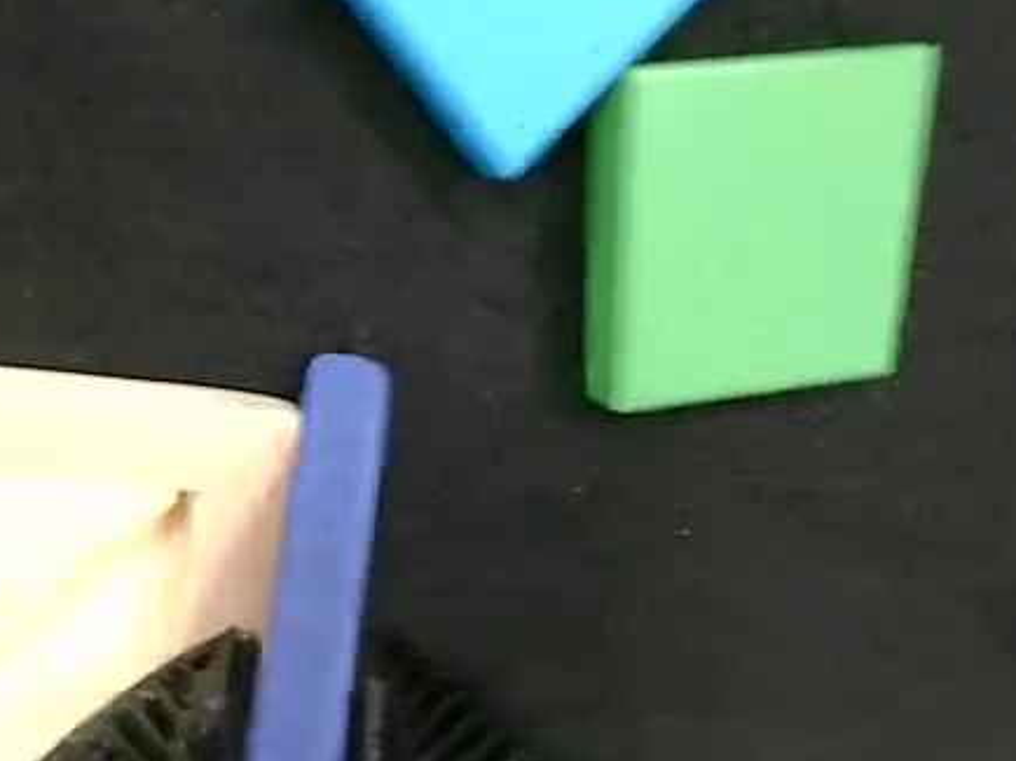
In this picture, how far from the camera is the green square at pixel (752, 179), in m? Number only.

0.119

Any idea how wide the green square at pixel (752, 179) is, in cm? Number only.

3.9

